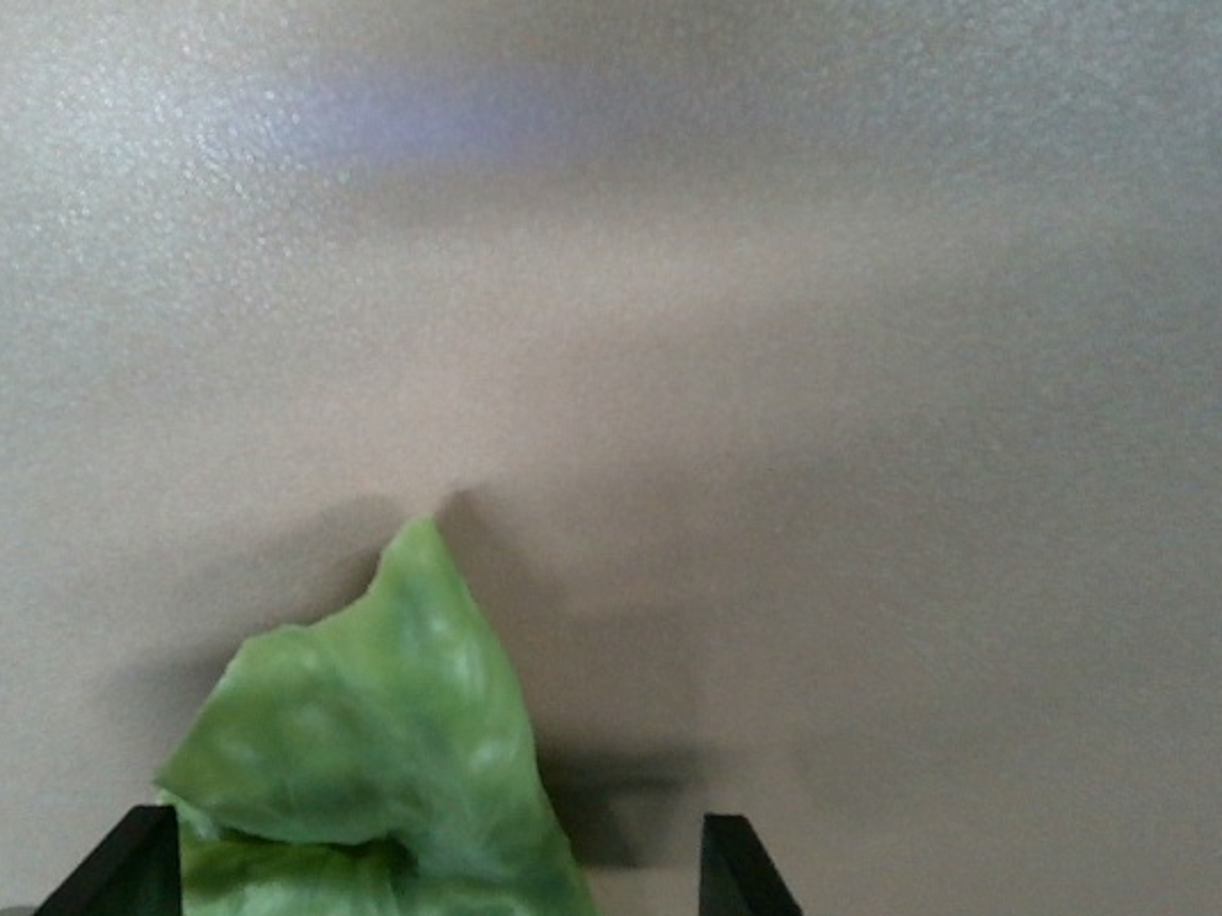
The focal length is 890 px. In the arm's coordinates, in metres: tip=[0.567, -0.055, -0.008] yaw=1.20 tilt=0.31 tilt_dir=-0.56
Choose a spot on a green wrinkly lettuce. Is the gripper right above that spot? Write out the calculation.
Green wrinkly lettuce: at (382, 871)
Spot straight below the gripper: (442, 856)
Gap right in the picture: about -0.008 m
Gap up in the picture: about 0.010 m
Picture right, in the arm's axes = (cos(yaw), sin(yaw)) = (cos(1.20), sin(1.20)) = (0.362, 0.932)
Picture up, in the arm's axes = (-sin(yaw), cos(yaw)) = (-0.932, 0.362)
Move = gap right * picture right + gap up * picture up = -0.008 * (0.362, 0.932) + 0.010 * (-0.932, 0.362) = (-0.012, -0.004) m
Goal = tip + move = (0.567, -0.055) + (-0.012, -0.004) = (0.555, -0.059) m
Length of the move = sqrt((-0.012)^2 + (-0.004)^2) = 0.013 m
Lined up (within 0.02 m)? 0.013 < 0.02, so yes
